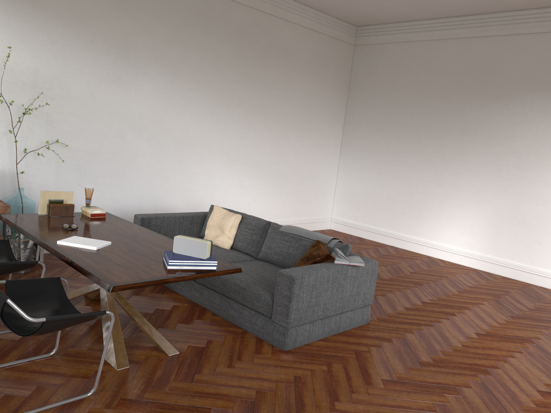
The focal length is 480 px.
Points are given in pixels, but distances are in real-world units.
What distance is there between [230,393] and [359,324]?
1854mm

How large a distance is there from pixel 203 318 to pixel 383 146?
5.69 meters

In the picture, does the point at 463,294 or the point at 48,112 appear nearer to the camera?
the point at 48,112

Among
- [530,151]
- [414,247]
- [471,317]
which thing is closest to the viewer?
[471,317]

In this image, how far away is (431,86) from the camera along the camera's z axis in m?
8.18

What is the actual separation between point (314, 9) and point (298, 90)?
4.62 feet

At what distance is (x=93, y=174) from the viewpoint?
6.15 m

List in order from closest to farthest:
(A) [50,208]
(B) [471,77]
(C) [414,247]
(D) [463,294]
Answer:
(A) [50,208], (D) [463,294], (B) [471,77], (C) [414,247]

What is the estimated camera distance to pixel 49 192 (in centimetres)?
449

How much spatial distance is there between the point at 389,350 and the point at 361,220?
5.29 metres

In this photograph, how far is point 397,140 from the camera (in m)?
8.67

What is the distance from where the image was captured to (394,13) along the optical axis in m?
8.01

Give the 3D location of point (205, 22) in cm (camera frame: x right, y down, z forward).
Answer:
(-100, -280, 686)

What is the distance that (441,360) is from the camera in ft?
13.4

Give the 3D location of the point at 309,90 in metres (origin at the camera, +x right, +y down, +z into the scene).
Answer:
(0.62, -2.29, 8.64)

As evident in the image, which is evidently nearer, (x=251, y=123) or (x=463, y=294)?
(x=463, y=294)

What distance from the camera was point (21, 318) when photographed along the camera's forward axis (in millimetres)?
3000

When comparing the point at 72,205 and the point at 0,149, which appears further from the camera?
the point at 0,149

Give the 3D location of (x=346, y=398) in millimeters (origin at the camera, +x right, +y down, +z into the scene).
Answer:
(494, 1257, 3307)

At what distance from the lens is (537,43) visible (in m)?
6.98

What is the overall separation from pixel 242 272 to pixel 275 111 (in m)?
4.24

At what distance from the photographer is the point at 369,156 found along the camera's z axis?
9.11 meters

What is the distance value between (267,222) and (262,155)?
9.71ft
